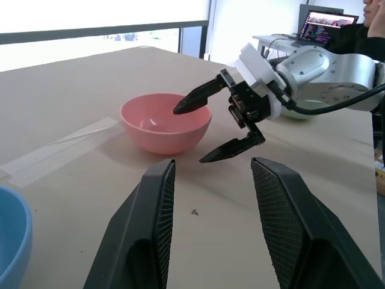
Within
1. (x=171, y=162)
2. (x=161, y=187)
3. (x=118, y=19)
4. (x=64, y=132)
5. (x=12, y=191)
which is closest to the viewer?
(x=161, y=187)

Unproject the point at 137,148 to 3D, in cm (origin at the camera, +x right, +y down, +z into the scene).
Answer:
(-8.2, 0.3, 35.5)

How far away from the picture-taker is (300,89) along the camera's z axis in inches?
11.74

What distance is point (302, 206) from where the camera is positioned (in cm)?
6.5

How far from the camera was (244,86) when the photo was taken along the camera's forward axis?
0.943 ft

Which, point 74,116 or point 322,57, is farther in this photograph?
point 74,116

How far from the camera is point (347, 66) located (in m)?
0.284

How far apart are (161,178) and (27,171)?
0.297m

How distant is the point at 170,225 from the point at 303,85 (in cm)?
27.9

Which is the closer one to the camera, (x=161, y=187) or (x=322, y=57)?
(x=161, y=187)

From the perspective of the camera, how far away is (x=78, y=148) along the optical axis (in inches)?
13.64

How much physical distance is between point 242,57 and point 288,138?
0.671ft

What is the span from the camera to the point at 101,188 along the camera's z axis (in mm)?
281

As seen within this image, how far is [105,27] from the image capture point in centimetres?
94.5

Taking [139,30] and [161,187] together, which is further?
[139,30]

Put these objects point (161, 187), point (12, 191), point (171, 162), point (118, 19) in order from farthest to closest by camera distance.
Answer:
point (118, 19) → point (12, 191) → point (171, 162) → point (161, 187)

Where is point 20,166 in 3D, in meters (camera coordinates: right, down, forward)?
(-0.223, 0.027, 0.304)

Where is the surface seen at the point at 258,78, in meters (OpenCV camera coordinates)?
(0.073, -0.073, 0.259)

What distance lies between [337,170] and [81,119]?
421mm

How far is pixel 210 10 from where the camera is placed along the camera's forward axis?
1534 mm

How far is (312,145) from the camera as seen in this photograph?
40.6 centimetres

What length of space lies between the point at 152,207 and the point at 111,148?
304 mm

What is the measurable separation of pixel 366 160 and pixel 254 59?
0.270m
